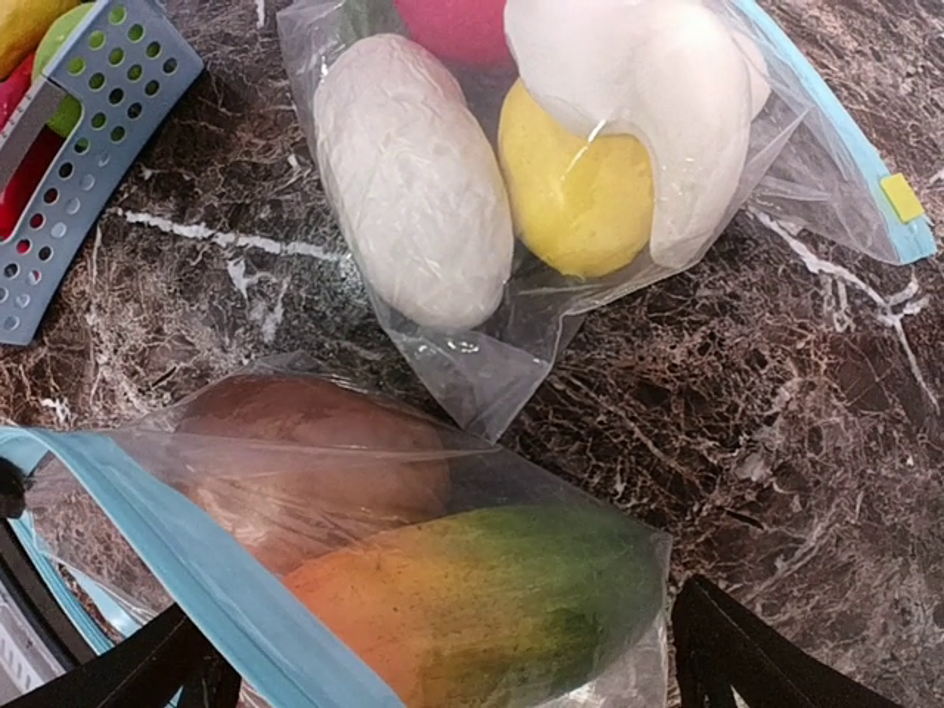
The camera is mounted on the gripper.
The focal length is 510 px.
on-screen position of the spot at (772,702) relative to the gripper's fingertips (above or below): Below.
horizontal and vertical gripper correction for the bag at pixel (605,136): Right 1.5 in; up 3.4 in.
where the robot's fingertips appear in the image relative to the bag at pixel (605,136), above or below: Below.
